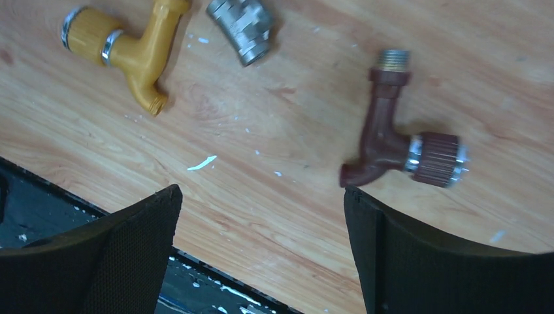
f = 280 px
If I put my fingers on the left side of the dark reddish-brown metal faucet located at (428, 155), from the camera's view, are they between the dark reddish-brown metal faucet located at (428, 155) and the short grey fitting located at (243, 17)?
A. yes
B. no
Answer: A.
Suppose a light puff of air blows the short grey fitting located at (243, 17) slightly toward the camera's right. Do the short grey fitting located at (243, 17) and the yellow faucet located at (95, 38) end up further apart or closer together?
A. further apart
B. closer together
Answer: A.
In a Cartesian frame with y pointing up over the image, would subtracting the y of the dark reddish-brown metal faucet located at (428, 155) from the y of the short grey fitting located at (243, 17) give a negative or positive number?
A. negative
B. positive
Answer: B.
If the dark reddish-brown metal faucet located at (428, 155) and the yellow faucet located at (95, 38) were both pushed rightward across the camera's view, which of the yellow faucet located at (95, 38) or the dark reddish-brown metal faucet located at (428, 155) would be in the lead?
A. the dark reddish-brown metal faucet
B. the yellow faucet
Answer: A.
